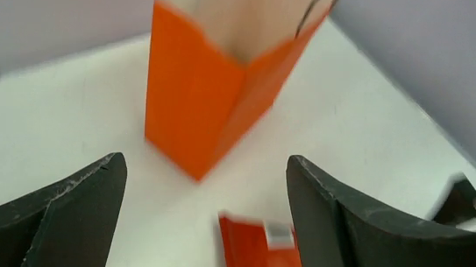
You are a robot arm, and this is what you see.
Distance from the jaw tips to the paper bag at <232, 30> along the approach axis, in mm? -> about 331 millimetres
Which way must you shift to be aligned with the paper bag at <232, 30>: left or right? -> right
